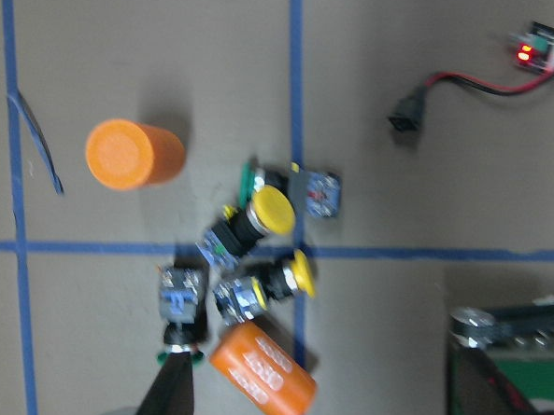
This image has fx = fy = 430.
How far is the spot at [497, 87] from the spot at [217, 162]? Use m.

0.236 m

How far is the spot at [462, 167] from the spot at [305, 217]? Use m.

0.135 m

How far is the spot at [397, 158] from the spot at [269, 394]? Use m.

0.213 m

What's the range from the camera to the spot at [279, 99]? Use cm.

35.5 cm

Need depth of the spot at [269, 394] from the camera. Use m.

0.334 m

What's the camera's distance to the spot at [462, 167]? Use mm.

352 mm

